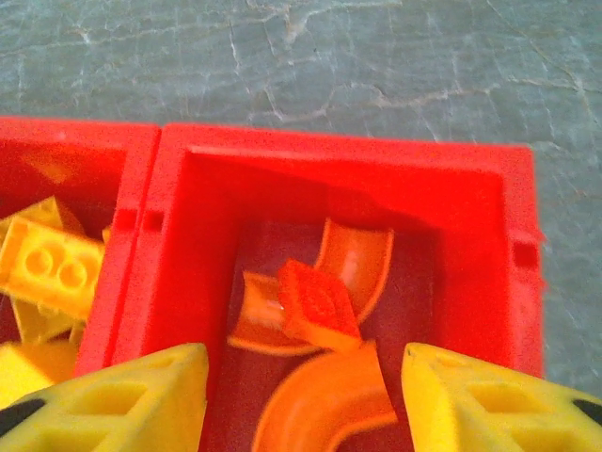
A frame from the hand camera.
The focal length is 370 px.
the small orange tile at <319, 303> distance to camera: 14.9 cm.
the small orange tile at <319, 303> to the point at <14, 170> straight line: 13.9 cm.
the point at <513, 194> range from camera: 10.9 cm.
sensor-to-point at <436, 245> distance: 17.4 cm.
